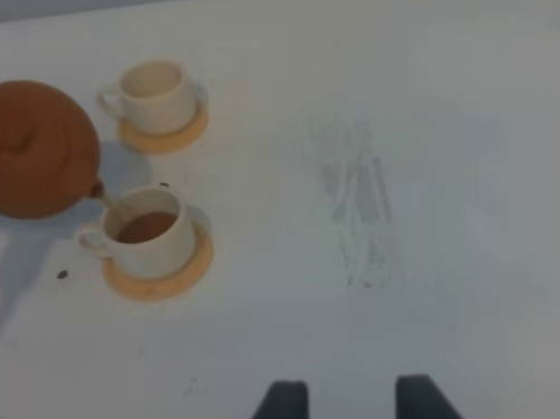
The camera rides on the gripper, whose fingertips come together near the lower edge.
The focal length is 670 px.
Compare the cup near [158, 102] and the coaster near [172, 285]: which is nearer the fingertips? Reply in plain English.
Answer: The coaster is closer.
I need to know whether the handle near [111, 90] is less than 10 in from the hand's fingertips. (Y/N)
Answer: N
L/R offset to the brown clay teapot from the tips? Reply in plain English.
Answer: Best guess: 6.0 in to the left.
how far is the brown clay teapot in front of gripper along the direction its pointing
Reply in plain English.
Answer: 9.5 in.
